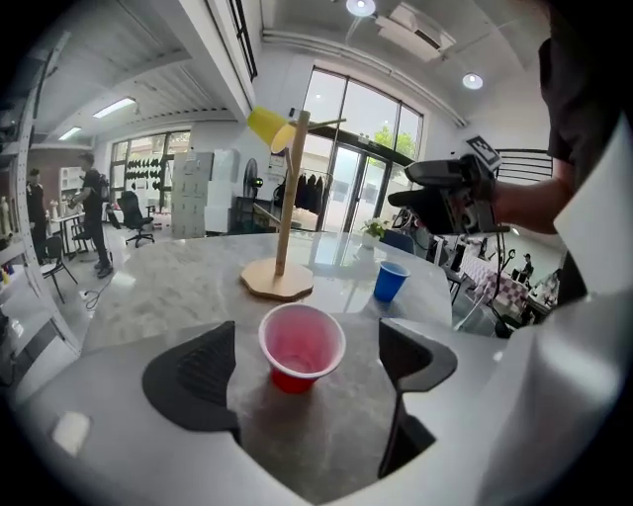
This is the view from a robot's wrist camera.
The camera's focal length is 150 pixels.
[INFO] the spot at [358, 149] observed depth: 3.33 metres
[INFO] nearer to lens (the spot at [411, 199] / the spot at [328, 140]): the spot at [411, 199]
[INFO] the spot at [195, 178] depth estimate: 2.31 metres
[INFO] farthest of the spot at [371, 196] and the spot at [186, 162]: the spot at [371, 196]
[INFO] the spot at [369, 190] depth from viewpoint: 3.81 metres
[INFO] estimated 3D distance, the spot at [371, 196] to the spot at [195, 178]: 4.24 metres
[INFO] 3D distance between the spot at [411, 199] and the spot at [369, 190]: 4.19 metres
